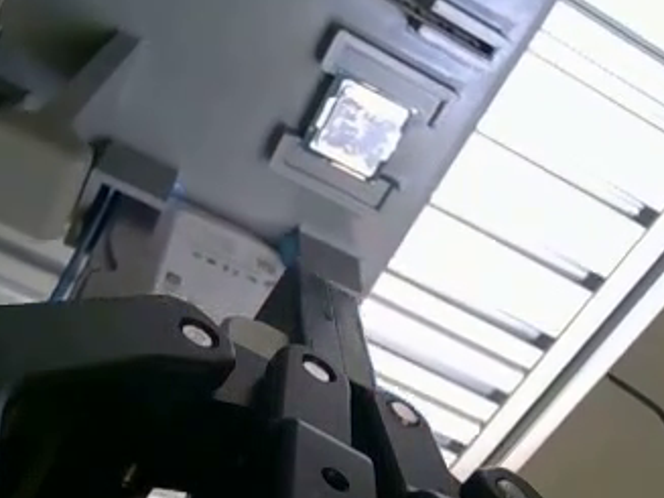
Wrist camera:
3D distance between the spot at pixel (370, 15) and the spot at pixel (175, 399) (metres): 0.259
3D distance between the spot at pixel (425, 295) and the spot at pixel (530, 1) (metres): 0.143
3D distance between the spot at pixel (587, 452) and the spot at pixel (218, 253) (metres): 1.271
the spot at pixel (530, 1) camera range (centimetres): 33.5
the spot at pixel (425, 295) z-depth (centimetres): 40.3
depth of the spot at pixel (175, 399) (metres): 0.105
